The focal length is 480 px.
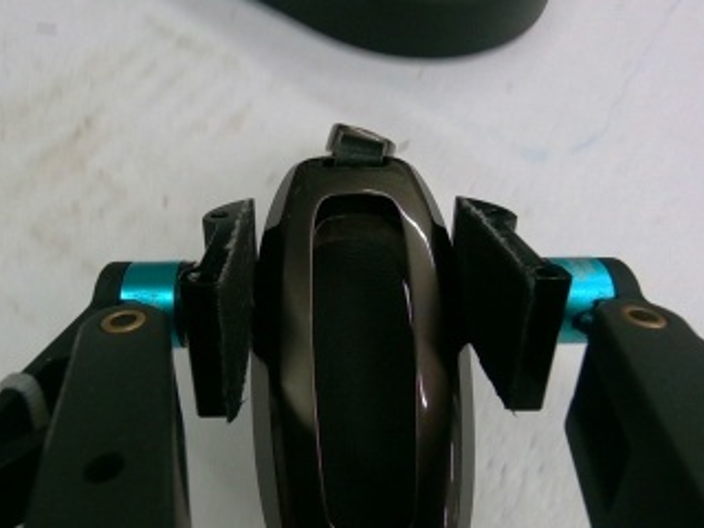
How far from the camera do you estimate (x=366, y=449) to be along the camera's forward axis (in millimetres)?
88

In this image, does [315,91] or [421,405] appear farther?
[315,91]

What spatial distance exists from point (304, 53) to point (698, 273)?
0.566ft

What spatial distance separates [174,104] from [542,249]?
14.8 cm

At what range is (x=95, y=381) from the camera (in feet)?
0.190

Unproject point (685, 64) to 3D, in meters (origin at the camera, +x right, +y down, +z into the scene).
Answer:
(0.152, -0.092, 0.230)

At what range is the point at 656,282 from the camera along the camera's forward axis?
174mm

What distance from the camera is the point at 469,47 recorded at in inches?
8.18

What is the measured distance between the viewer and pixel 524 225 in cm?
17.8

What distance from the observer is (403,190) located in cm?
10.6

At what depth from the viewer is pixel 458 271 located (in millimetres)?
106

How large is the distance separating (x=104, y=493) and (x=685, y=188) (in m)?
0.222

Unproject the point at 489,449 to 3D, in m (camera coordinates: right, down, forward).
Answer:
(0.039, 0.054, 0.141)

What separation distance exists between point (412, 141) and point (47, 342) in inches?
5.69

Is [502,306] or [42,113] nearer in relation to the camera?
[502,306]

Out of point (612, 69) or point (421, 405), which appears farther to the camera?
point (612, 69)

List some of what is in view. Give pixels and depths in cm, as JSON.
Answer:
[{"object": "glossy dark key fob", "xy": [357, 331], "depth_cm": 9.4}]

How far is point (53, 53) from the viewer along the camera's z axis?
186 mm
